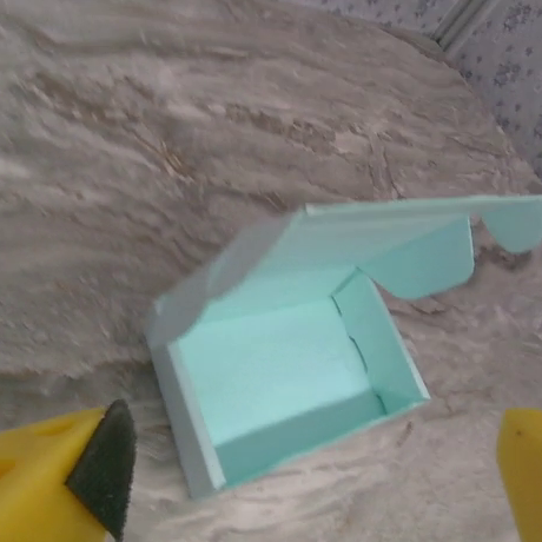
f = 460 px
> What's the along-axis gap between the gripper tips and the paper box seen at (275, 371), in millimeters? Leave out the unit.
173
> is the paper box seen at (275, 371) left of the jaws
Yes.
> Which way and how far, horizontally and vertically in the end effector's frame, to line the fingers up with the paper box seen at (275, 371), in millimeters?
left: 22, then down: 125
